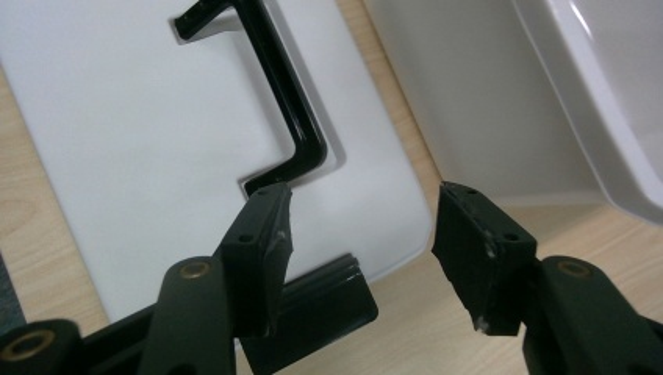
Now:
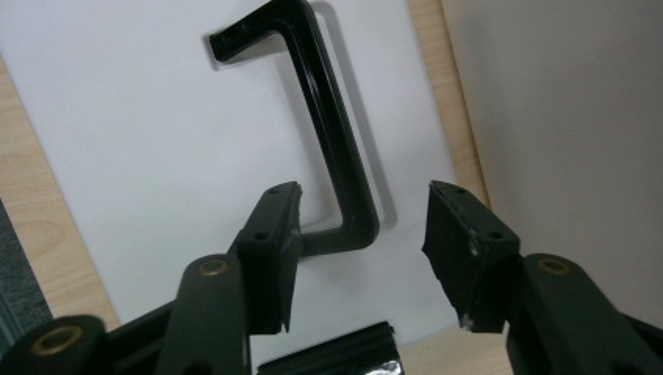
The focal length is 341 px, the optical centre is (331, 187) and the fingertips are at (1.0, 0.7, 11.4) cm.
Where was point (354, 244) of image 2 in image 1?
[307, 168]
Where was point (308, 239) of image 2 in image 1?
[268, 173]
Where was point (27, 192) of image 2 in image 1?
[3, 173]
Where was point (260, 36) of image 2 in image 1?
[216, 9]
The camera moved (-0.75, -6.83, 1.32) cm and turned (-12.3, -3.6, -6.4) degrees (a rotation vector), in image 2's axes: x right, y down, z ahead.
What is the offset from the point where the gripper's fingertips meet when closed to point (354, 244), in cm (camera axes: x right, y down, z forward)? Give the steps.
Same point in image 1: (307, 168)
Lens distortion: small
Without the rotation = (307, 168) rotated by (12.3, 3.6, 6.4) degrees = (335, 91)
Shift in y = 91 - 244 = -153 px
Pixels from centre = 91 - 187 = -96 px
Depth = (focal length * move down - pixels from centre * move ahead) / shift = (341 * (-6.83) - (-96) * 1.32) / (-153) = (-2329.03 - (-126.72)) / (-153) = -2202.31 / (-153) = 14.4 cm
Right of the camera = (x - centre x) * depth / focal length = (354 - 331) * 14.4 / 341 = 1.0 cm
Down from the camera = (y - centre y) * depth / focal length = (244 - 187) * 14.4 / 341 = 2.4 cm
From the fingertips = (right, down, depth) - fingertips = (1.0, 2.4, 14.4) - (1.0, 0.7, 11.4) = (0.0, 1.7, 3.0) cm
Between the fingers? no
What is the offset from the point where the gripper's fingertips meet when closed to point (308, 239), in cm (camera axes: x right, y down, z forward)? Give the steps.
Same point in image 1: (268, 173)
Lens distortion: small
Without the rotation = (268, 173) rotated by (12.3, 3.6, 6.4) degrees = (294, 92)
Shift in y = 92 - 239 = -147 px
Pixels from centre = 92 - 187 = -95 px
Depth = (focal length * move down - pixels from centre * move ahead) / shift = (341 * (-6.83) - (-95) * 1.32) / (-147) = (-2329.03 - (-125.4)) / (-147) = -2203.63 / (-147) = 15.0 cm
Right of the camera = (x - centre x) * depth / focal length = (308 - 331) * 15.0 / 341 = -1.0 cm
Down from the camera = (y - centre y) * depth / focal length = (239 - 187) * 15.0 / 341 = 2.3 cm
From the fingertips = (right, down, depth) - fingertips = (-1.0, 2.3, 15.0) - (1.0, 0.7, 11.4) = (-2.0, 1.6, 3.6) cm
Between the fingers? no
